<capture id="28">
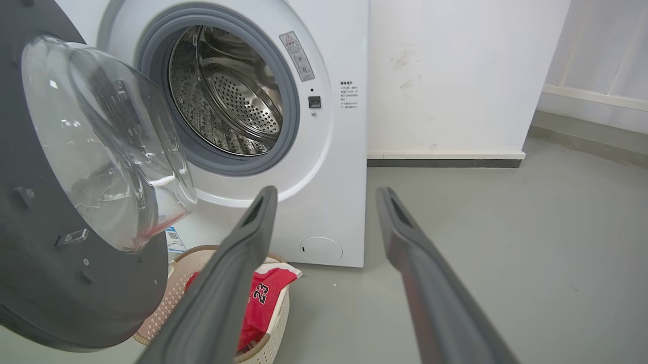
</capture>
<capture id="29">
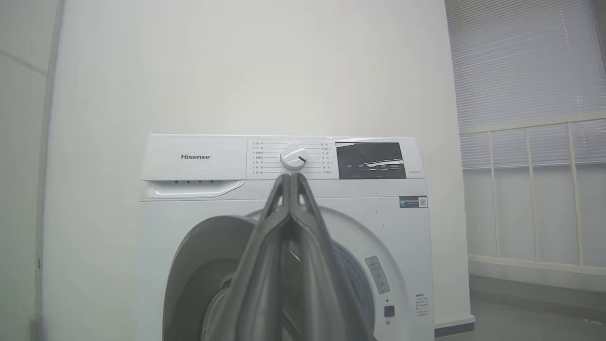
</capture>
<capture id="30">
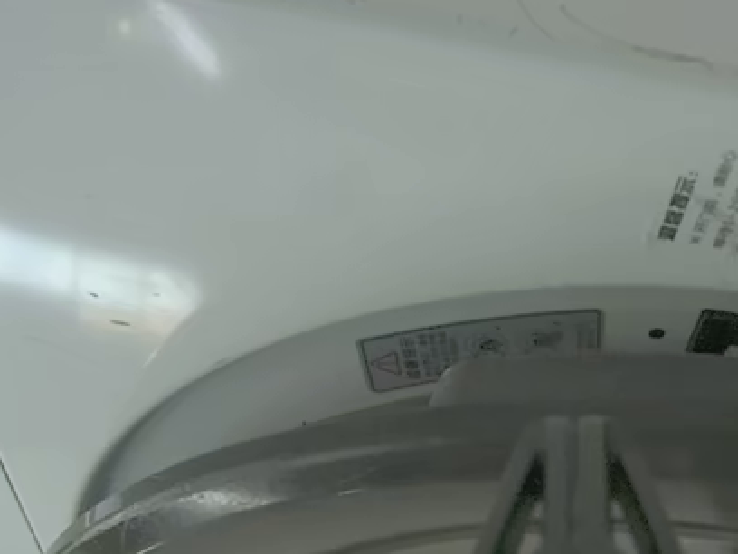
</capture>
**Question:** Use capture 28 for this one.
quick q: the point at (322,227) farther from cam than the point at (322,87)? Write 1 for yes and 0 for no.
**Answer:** 1

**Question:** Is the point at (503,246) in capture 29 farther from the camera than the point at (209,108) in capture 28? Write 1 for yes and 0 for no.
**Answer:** 1

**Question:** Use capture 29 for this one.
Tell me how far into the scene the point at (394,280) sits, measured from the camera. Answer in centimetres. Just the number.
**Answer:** 49.3

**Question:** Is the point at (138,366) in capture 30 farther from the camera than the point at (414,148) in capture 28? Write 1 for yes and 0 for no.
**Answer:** 0

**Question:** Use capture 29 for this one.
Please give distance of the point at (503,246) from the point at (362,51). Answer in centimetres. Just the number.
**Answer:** 162.9

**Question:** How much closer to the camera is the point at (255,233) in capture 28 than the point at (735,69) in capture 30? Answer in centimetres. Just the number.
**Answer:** 11.2

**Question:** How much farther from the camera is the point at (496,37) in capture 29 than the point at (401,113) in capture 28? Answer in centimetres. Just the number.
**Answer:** 61.3

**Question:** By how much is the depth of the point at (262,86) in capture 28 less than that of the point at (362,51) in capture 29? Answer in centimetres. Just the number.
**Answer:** 35.3

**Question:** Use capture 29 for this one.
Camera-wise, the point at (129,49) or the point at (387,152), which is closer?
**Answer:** point at (387,152)

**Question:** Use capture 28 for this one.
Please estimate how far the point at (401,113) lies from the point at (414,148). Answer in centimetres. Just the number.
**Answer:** 17.7

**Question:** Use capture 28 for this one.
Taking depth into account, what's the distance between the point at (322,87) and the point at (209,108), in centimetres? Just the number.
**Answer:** 58.1

